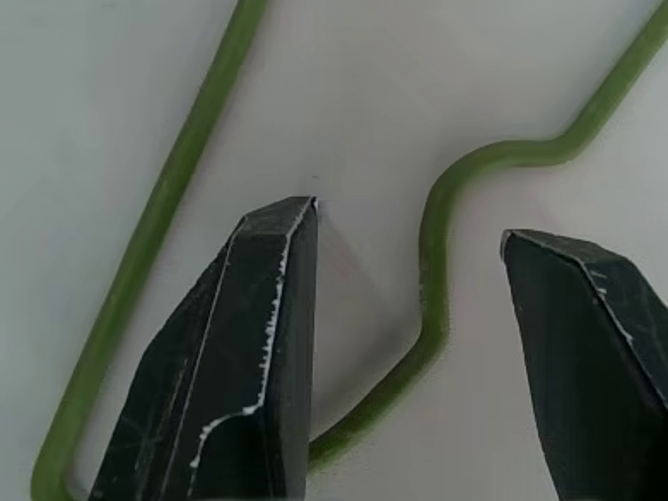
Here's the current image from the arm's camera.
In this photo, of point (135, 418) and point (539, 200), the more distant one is point (539, 200).
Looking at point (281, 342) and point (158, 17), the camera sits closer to point (281, 342).
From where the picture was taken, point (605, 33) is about 12.2 centimeters away.
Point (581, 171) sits 12.0 centimeters from the camera.
